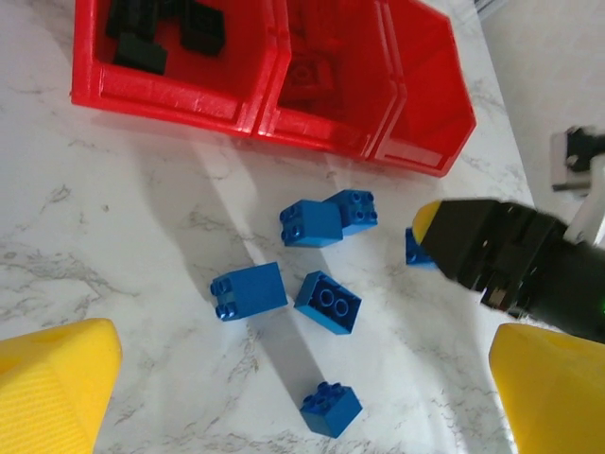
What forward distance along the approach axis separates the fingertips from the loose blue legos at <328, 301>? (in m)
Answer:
0.159
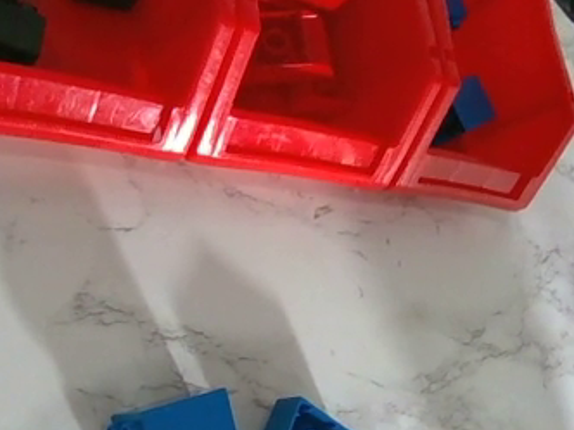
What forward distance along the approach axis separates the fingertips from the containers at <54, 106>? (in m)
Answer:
0.178
